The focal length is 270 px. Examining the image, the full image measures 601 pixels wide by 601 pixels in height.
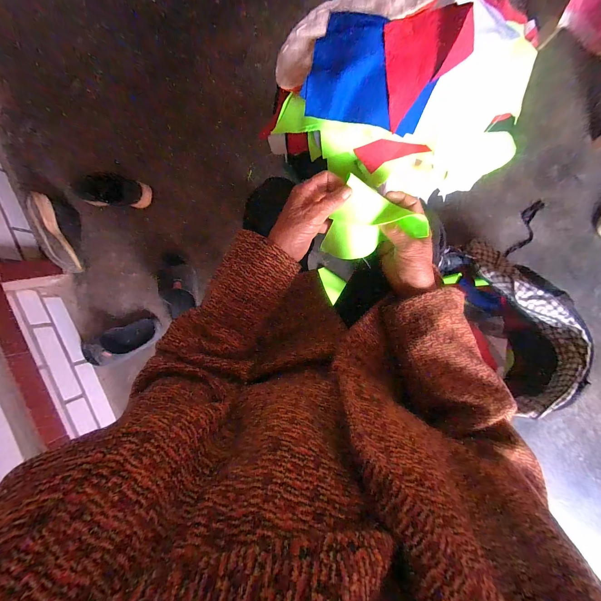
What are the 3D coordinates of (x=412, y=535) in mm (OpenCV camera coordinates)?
(57, 120, 135)

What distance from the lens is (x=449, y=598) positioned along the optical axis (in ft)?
0.39

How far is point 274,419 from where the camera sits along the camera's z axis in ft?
0.68

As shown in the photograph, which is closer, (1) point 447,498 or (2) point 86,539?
(2) point 86,539

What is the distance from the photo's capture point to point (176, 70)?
99.6 centimetres

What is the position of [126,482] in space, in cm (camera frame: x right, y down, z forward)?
(-9.7, 10.1, 14.8)

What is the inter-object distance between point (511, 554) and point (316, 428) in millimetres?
153

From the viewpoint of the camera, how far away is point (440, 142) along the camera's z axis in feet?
1.17

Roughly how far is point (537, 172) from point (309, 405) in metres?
0.98

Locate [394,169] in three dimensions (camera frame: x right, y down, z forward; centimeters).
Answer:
(13.6, -18.9, 38.2)

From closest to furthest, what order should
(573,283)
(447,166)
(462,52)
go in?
(462,52) → (447,166) → (573,283)

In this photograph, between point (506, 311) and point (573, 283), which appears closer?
point (506, 311)

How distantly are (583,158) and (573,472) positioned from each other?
0.91 metres

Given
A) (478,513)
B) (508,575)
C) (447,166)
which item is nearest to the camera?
(508,575)

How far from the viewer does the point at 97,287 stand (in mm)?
921

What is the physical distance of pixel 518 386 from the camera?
63.6cm

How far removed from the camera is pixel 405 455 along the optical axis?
0.681ft

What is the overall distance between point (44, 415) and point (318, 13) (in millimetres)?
1023

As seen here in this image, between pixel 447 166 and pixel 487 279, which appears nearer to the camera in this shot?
pixel 447 166

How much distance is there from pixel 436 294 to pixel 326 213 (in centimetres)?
17.4

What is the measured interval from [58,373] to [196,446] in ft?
2.91

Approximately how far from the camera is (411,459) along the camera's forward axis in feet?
0.68

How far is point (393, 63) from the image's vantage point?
317 millimetres
